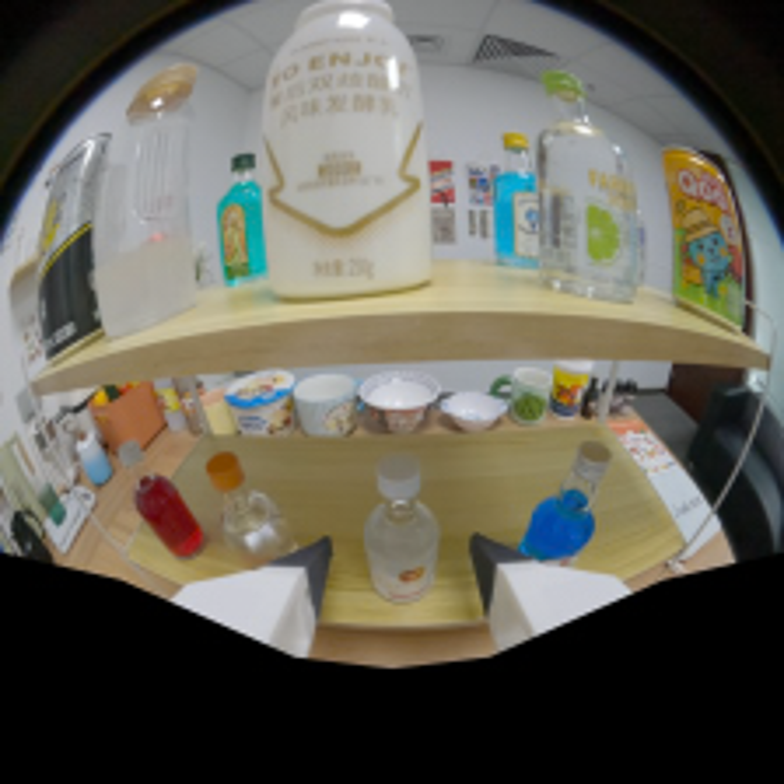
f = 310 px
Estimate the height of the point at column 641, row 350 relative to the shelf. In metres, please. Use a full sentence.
Relative to the shelf, the height of the point at column 641, row 350 is 0.161 m.
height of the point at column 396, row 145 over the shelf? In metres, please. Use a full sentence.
The point at column 396, row 145 is 0.211 m above the shelf.
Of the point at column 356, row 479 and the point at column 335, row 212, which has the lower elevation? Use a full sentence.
The one that's lower is the point at column 356, row 479.
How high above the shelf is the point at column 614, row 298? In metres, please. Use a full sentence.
Relative to the shelf, the height of the point at column 614, row 298 is 0.171 m.
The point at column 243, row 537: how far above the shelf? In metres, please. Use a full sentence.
Measured up from the shelf, the point at column 243, row 537 is at 0.058 m.
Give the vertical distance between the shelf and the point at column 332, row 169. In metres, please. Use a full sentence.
The point at column 332, row 169 is 0.203 m above the shelf.
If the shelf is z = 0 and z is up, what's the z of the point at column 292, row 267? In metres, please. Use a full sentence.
The point at column 292, row 267 is 0.179 m above the shelf.
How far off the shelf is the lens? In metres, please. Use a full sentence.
The lens's height over the shelf is 0.182 m.
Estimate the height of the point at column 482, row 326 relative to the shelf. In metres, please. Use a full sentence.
The point at column 482, row 326 is 0.166 m above the shelf.
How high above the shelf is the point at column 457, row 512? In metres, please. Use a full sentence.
Measured up from the shelf, the point at column 457, row 512 is at 0.000 m.
